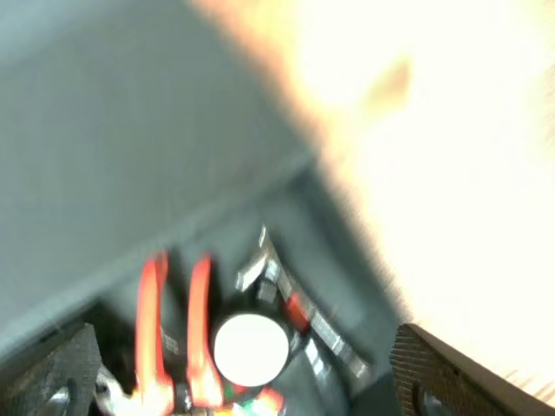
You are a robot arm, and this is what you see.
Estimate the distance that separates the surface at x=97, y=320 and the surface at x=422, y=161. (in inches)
Estimated: 9.9 inches.
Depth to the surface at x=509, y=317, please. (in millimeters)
Approximately 306 millimeters.
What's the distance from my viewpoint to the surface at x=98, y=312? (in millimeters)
235 millimeters.
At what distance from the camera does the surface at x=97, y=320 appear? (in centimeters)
23.4 centimeters from the camera.
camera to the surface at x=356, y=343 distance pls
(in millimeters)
About 278 millimeters.
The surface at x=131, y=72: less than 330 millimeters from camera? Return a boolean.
True
